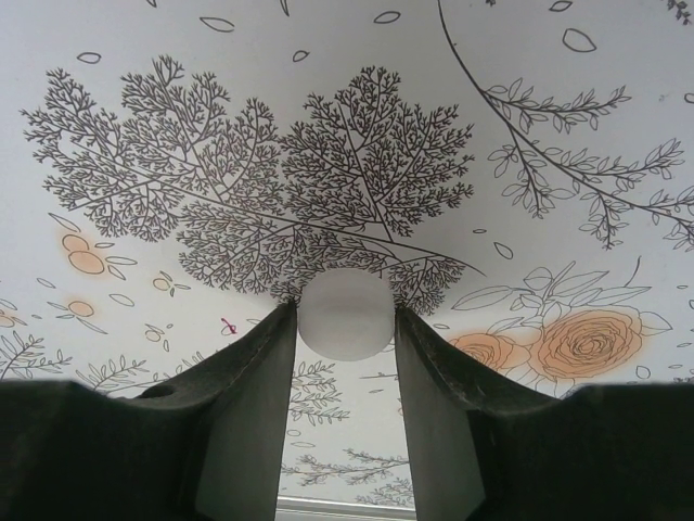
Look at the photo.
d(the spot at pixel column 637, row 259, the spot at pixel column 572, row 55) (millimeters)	71
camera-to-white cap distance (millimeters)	138
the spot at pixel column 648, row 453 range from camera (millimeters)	31
